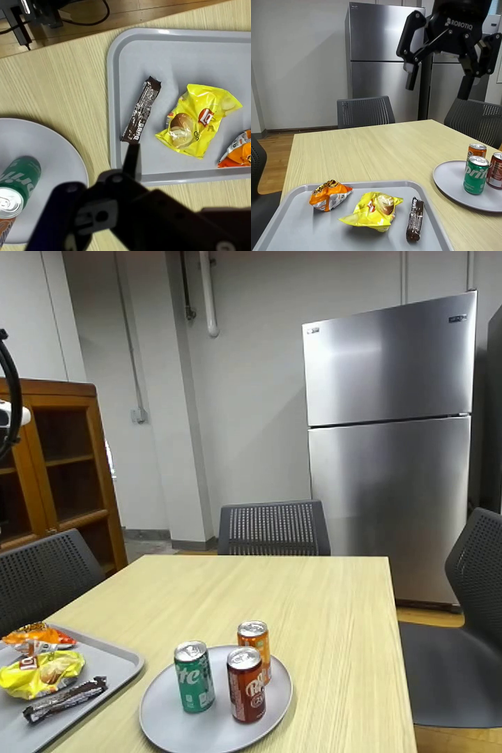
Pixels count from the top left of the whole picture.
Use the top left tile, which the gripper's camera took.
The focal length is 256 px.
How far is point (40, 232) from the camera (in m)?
0.08
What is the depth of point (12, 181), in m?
0.39
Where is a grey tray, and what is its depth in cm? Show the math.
Location: (233, 63)
Edge pixels: (208, 181), (214, 31)
Span in pixels = √((214 − 208)² + (181 − 31)²) = 150 px
True span ≈ 30.3 cm
Depth = focal length × true span / span in pixels = 256 × 30.3 / 150 = 51.7 cm
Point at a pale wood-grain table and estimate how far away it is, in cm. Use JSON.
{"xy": [51, 84], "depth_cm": 44.4}
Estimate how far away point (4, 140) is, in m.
0.46
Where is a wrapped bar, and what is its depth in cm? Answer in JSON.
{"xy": [142, 110], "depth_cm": 45.8}
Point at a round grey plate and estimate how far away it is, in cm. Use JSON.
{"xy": [56, 164], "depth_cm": 48.7}
